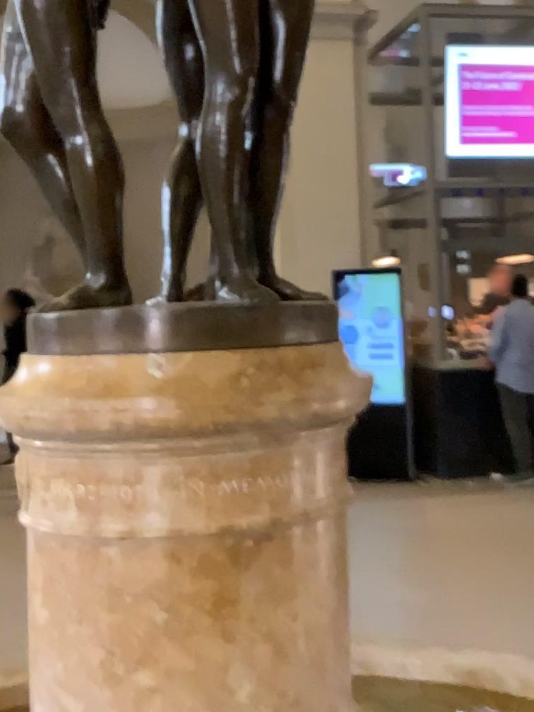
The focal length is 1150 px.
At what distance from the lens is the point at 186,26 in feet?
5.05

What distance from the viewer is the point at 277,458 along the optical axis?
4.88 ft

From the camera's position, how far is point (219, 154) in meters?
1.57

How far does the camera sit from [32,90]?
5.22ft

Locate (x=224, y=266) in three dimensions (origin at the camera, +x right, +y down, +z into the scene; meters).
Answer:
(-0.06, -0.12, 1.57)

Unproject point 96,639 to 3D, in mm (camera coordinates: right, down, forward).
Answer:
(-211, 351, 1499)

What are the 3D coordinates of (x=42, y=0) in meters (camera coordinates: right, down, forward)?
(-0.30, -0.48, 1.52)

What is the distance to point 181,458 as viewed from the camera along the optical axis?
1459 millimetres

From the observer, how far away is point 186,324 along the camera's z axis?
4.83ft

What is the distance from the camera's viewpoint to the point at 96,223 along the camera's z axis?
1589mm

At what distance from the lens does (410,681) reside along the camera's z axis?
246cm

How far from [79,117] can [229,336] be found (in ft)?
1.20

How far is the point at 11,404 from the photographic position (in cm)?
150
